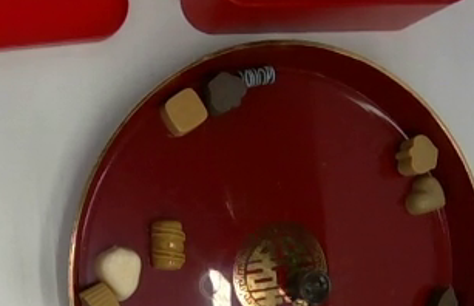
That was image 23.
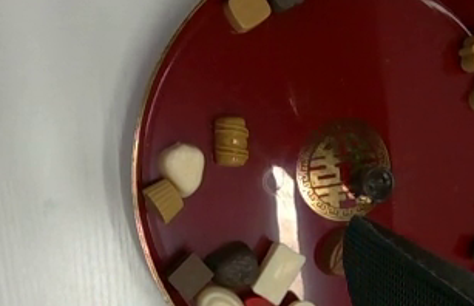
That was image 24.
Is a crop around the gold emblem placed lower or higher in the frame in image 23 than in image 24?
Lower
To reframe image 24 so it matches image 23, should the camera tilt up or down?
Up
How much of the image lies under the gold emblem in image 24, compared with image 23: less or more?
More
